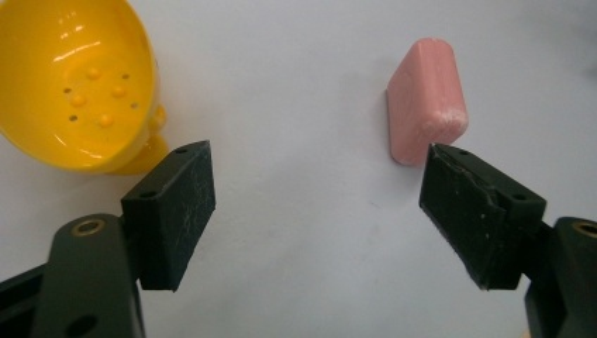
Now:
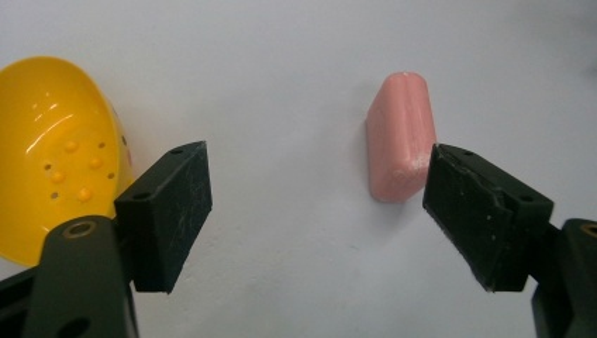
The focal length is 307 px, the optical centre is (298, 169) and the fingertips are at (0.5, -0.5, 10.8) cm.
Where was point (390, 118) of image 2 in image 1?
[420, 75]
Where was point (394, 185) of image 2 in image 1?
[421, 139]
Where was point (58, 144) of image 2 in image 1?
[80, 70]
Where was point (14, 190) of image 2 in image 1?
[31, 106]
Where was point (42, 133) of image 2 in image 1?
[66, 53]
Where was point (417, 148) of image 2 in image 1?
[447, 102]
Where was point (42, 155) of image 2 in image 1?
[63, 78]
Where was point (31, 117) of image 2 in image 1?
[57, 33]
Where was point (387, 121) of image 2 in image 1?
[416, 79]
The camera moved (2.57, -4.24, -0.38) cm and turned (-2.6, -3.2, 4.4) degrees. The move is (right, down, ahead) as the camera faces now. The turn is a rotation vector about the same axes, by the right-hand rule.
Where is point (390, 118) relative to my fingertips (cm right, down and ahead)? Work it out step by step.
In image 1: (420, 75)
Lens distortion: small
With the camera's turn undone = (420, 75) rotated by (2.6, 3.2, -4.4) degrees = (434, 47)
Shift in y = 47 − 118 = -71 px
Pixels from centre = 47 − 169 = -122 px
Depth = (focal length × move down − pixels from centre × move ahead) / shift = (307 × (-4.24) − (-122) × (-0.38)) / (-71) = (-1301.68 − 46.36) / (-71) = -1348.04 / (-71) = 19.0 cm
Right of the camera = (x − centre x) × depth / focal length = (390 − 298) × 19.0 / 307 = 5.7 cm
Down from the camera = (y − centre y) × depth / focal length = (118 − 169) × 19.0 / 307 = -3.2 cm
Offset = (right, down, depth) − fingertips = (5.7, -3.2, 19.0) − (0.5, -0.5, 10.8) = (5.2, -2.7, 8.2) cm
Between the fingers? no
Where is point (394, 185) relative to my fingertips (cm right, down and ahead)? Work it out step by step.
In image 1: (421, 139)
Lens distortion: small
With the camera's turn undone = (421, 139) rotated by (2.6, 3.2, -4.4) degrees = (439, 114)
Shift in y = 114 − 185 = -71 px
Pixels from centre = 114 − 169 = -55 px
Depth = (focal length × move down − pixels from centre × move ahead) / shift = (307 × (-4.24) − (-55) × (-0.38)) / (-71) = (-1301.68 − 20.9) / (-71) = -1322.58 / (-71) = 18.6 cm
Right of the camera = (x − centre x) × depth / focal length = (394 − 298) × 18.6 / 307 = 5.8 cm
Down from the camera = (y − centre y) × depth / focal length = (185 − 169) × 18.6 / 307 = 1.0 cm
Offset = (right, down, depth) − fingertips = (5.8, 1.0, 18.6) − (0.5, -0.5, 10.8) = (5.3, 1.5, 7.8) cm
Between the fingers? no
